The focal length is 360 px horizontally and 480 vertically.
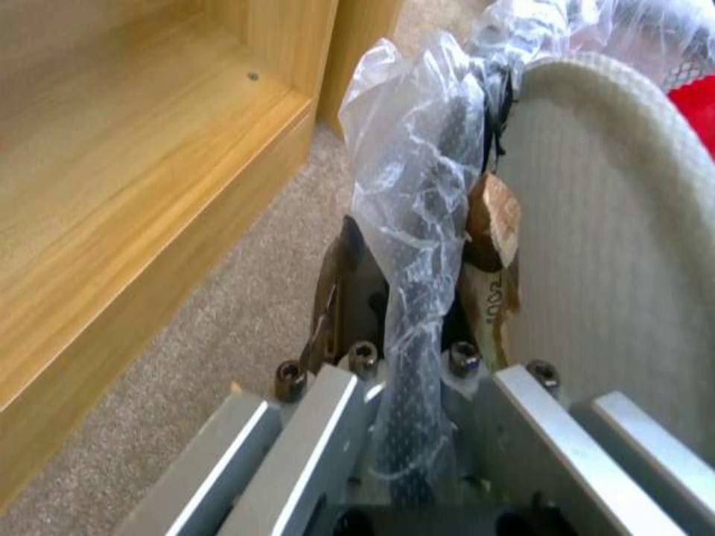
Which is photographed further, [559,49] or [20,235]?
[20,235]

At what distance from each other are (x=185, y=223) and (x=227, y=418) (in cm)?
29.0

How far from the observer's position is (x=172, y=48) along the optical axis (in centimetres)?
43.4

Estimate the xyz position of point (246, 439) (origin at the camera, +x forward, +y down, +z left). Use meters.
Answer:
(0.077, 0.027, 0.024)

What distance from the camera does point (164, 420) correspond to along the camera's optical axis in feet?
1.112

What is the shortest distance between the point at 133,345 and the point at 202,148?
16.2 cm

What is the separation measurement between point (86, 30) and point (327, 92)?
30.7cm

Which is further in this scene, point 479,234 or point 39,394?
point 39,394

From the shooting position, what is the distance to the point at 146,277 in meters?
0.310

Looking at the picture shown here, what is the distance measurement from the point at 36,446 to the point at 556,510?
14.03 inches

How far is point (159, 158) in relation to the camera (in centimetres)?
35.7

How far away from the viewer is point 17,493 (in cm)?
28.0

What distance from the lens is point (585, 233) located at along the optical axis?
0.119 metres

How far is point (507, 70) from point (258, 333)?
0.338 m

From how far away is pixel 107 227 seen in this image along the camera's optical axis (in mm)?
308

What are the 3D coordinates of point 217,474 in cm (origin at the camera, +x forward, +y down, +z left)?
(6.9, 2.9, 2.7)

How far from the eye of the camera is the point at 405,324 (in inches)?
4.21

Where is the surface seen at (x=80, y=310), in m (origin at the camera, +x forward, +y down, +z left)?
(0.272, 0.023, 0.209)

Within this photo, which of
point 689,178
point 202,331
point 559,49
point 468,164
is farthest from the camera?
point 202,331

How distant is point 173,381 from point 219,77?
271 mm

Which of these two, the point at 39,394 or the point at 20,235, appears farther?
the point at 20,235

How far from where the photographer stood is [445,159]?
115 mm

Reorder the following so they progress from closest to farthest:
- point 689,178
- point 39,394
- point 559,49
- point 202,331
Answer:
point 689,178 → point 559,49 → point 39,394 → point 202,331
